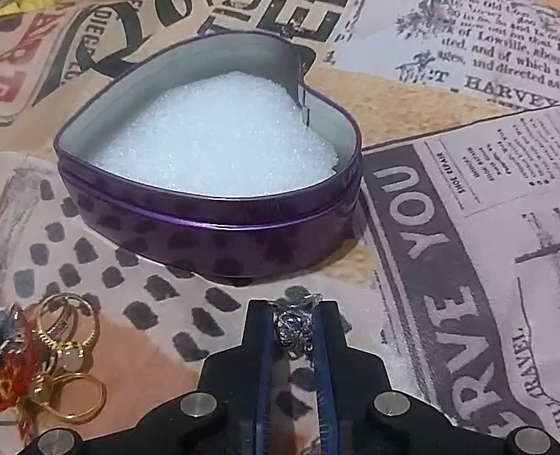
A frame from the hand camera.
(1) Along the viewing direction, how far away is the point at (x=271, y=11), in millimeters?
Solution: Approximately 240 mm.
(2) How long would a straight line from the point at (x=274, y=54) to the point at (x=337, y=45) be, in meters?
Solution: I'd say 0.061 m.
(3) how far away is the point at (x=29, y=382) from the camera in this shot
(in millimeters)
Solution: It's 111 mm away.
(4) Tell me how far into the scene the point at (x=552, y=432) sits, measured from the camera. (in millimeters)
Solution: Looks like 100 mm.
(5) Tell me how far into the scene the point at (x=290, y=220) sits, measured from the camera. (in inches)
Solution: Roughly 5.1 in from the viewpoint.
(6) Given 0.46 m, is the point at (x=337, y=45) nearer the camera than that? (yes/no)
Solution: Yes
